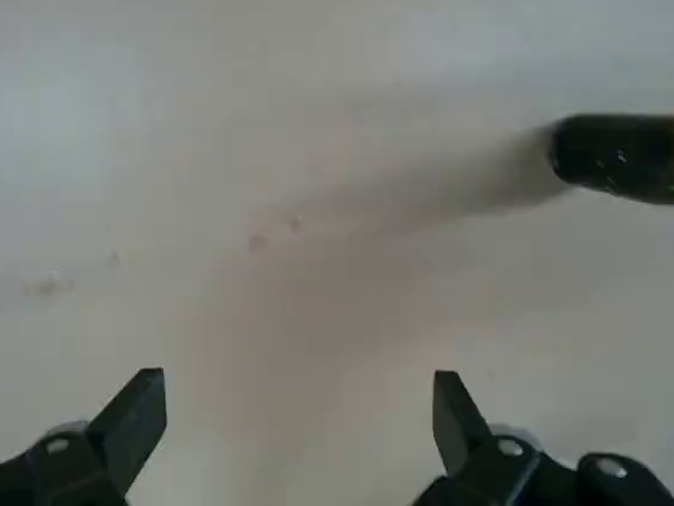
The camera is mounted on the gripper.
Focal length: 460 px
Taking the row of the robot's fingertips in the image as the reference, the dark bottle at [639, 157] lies above it.
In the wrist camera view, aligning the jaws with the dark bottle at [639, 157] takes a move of 11.7in to the right and 3.2in up.
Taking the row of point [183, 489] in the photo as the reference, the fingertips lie above it.
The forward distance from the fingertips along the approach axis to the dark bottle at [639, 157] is 11.4in.
